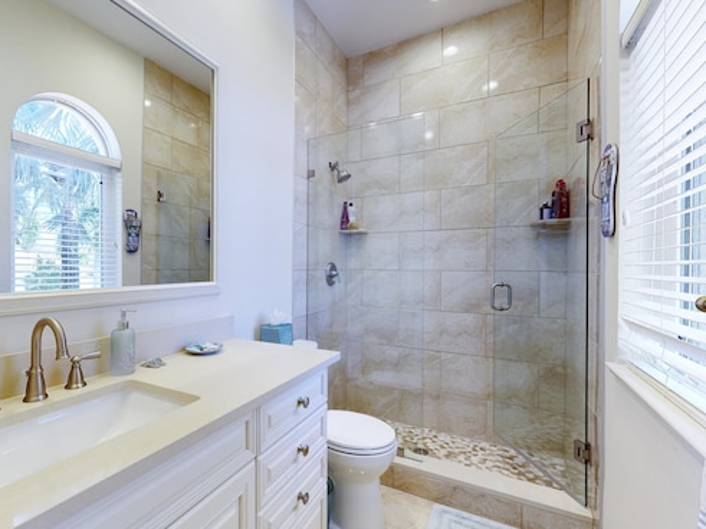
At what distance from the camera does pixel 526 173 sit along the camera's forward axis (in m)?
2.36

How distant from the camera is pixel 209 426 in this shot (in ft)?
2.62

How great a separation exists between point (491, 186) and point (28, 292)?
2422mm

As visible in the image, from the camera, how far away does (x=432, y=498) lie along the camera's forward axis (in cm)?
199

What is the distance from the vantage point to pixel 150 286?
1.28m

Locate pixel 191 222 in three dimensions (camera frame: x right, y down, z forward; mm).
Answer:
(-685, -179, 1498)

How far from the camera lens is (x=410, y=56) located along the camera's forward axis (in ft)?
8.92

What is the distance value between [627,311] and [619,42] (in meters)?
1.01

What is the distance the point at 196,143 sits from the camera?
4.91ft

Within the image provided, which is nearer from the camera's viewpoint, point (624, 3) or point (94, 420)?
point (94, 420)

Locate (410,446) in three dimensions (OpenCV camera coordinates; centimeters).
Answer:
(33, 111, 233)

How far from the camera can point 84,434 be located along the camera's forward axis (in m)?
0.91

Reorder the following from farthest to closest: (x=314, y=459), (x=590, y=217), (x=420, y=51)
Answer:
(x=420, y=51), (x=590, y=217), (x=314, y=459)

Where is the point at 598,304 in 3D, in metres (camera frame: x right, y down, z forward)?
(1.02, 0.16, 1.68)

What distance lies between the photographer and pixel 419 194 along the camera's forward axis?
8.60ft

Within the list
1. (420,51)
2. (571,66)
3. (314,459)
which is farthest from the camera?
(420,51)

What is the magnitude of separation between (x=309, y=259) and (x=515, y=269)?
50.1 inches

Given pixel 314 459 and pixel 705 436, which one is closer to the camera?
pixel 705 436

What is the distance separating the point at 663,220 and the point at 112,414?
1.76m

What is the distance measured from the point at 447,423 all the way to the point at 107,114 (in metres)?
2.57

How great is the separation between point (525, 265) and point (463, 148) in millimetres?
849

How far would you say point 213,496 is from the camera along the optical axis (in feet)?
2.79

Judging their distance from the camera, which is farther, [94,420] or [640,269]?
[640,269]
